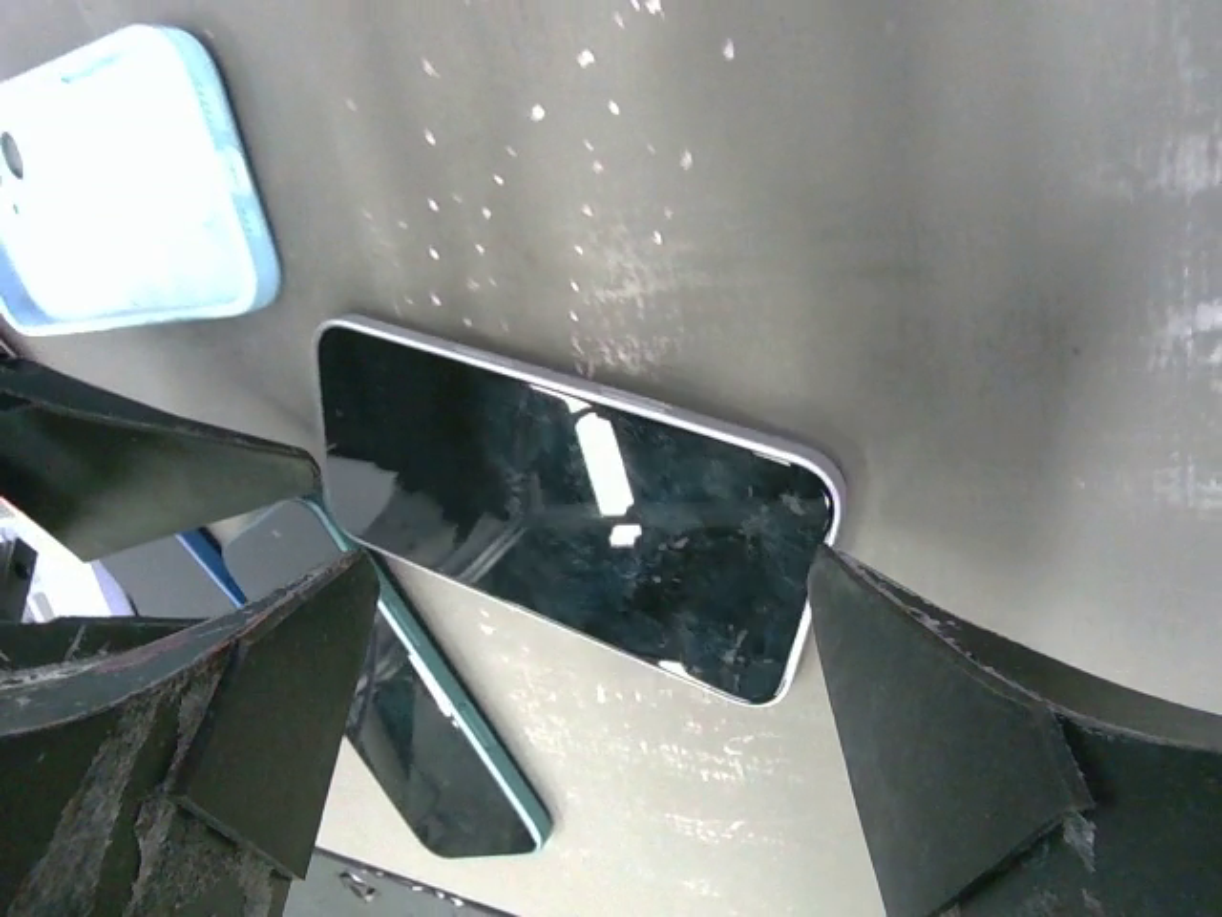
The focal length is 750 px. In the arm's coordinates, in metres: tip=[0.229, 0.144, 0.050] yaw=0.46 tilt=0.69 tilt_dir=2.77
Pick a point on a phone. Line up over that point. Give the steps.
Phone: at (659, 530)
Spot straight below the gripper: (661, 506)
Error right in the picture ≈ 0.000 m
Error up in the picture ≈ -0.007 m
Picture right, in the arm's axes = (cos(yaw), sin(yaw)) = (cos(0.46), sin(0.46)) = (0.896, 0.444)
Picture up, in the arm's axes = (-sin(yaw), cos(yaw)) = (-0.444, 0.896)
Move = error right × picture right + error up × picture up = 0.000 × (0.896, 0.444) + (-0.007) × (-0.444, 0.896) = (0.003, -0.006) m
Target = tip + move = (0.229, 0.144) + (0.003, -0.006) = (0.232, 0.138) m
Distance to move = √(0.003² + (-0.006)²) = 0.007 m
Lined up to begin with (within 0.02 m)? 0.007 < 0.02, so yes
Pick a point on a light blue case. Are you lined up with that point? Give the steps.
Light blue case: at (134, 224)
Spot straight below the gripper: (661, 506)
Error right in the picture ≈ -0.190 m
Error up in the picture ≈ 0.055 m
Picture right, in the arm's axes = (cos(yaw), sin(yaw)) = (cos(0.46), sin(0.46)) = (0.896, 0.444)
Picture up, in the arm's axes = (-sin(yaw), cos(yaw)) = (-0.444, 0.896)
Move = error right × picture right + error up × picture up = -0.190 × (0.896, 0.444) + 0.055 × (-0.444, 0.896) = (-0.195, -0.035) m
Target = tip + move = (0.229, 0.144) + (-0.195, -0.035) = (0.034, 0.109) m
Distance to move = √((-0.195)² + (-0.035)²) = 0.198 m
Lined up (within 0.02 m)? 0.198 ≥ 0.02, so no
